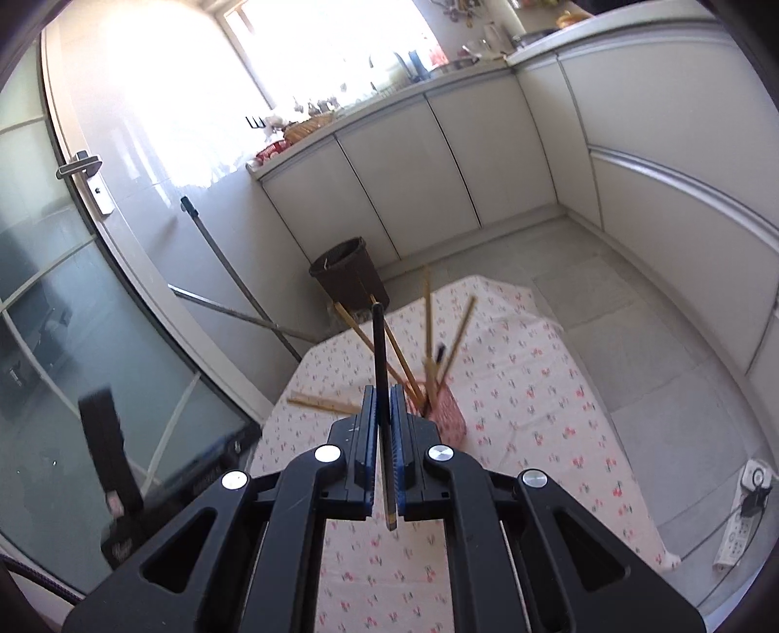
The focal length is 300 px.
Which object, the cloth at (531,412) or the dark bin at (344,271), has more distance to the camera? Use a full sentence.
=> Between the dark bin at (344,271) and the cloth at (531,412), the one that lies farther from the camera is the dark bin.
